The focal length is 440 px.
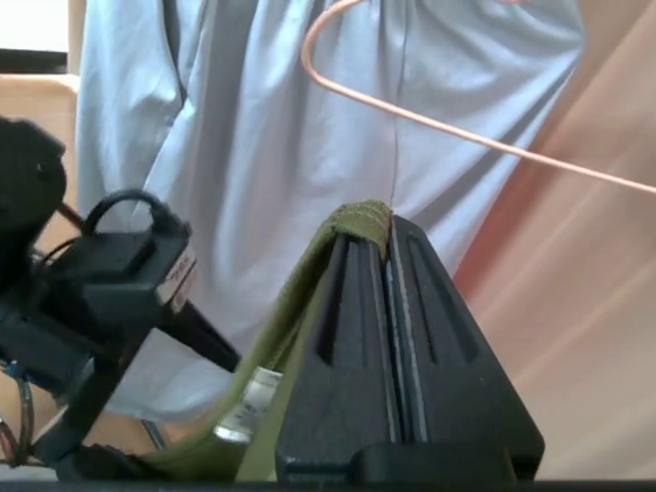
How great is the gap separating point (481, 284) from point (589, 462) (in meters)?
0.287

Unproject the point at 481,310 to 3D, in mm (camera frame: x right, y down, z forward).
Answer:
(227, 96, 639)

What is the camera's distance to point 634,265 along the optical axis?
19.13 inches

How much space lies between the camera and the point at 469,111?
0.519 meters

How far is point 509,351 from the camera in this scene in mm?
633

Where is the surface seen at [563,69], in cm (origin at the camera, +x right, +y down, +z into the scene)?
(25.6, -19.2, 46.4)

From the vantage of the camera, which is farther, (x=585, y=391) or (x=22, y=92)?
(x=22, y=92)

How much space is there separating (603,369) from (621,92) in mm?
340

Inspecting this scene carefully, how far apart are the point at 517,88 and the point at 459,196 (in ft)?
0.479

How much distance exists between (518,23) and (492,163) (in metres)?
0.156

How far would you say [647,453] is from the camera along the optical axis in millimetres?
534

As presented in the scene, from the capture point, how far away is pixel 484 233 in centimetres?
60.2

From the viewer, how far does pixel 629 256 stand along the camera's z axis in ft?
1.598

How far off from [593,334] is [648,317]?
6.7 centimetres

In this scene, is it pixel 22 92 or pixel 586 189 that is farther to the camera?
pixel 22 92

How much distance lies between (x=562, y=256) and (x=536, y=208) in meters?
0.068

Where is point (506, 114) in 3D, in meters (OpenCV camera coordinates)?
(0.211, -0.155, 0.510)

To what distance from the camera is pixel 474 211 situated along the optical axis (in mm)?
566

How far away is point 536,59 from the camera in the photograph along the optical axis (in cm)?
47.4

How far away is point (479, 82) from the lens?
1.642 ft
